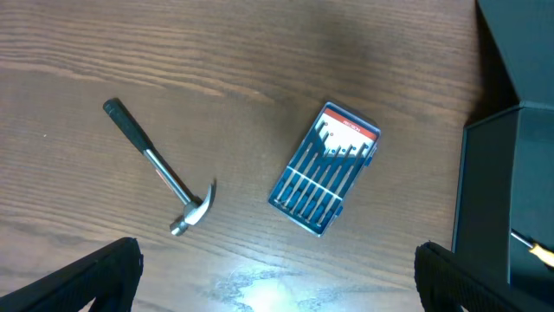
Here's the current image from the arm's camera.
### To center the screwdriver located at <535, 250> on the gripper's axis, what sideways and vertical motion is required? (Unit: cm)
25 right / 13 down

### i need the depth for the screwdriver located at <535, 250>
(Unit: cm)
28

